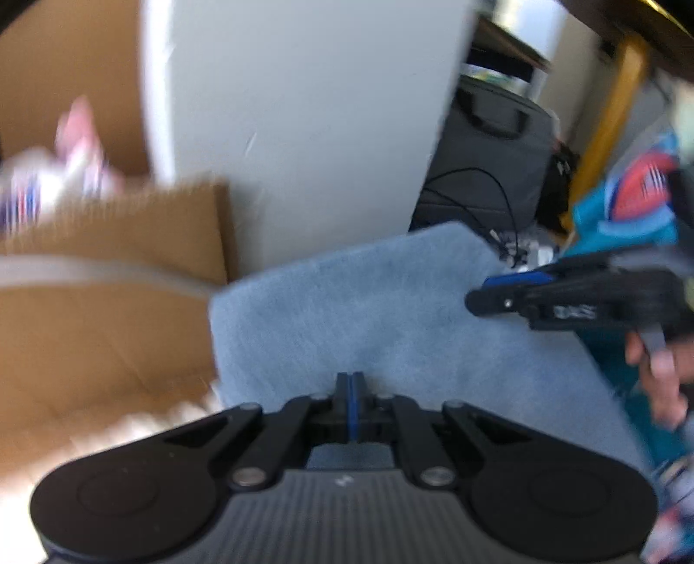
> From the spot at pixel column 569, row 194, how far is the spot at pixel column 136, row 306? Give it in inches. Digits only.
39.3
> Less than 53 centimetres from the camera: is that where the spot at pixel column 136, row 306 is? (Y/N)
Y
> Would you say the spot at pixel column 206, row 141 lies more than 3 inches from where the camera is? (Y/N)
Y
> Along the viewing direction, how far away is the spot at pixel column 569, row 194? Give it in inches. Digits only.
28.2
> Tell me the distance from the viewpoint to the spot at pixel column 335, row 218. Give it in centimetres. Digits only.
29.8
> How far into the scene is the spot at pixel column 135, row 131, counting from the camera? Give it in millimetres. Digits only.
349
